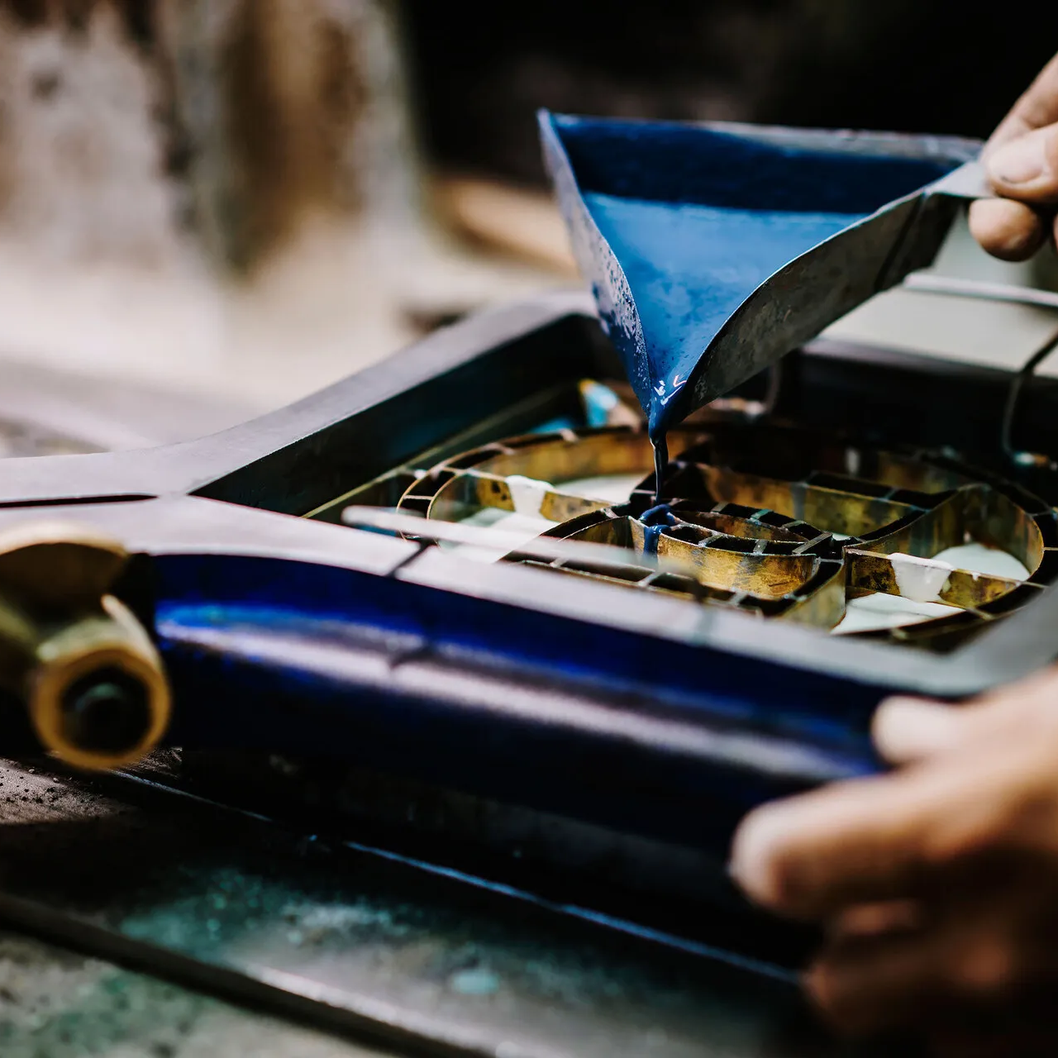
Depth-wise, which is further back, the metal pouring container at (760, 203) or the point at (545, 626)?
the metal pouring container at (760, 203)

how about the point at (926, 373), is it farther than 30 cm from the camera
yes

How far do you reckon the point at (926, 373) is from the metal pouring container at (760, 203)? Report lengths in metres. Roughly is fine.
0.07 m

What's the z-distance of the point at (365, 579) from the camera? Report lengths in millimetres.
530 mm

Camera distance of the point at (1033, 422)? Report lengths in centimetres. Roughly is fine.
68 cm

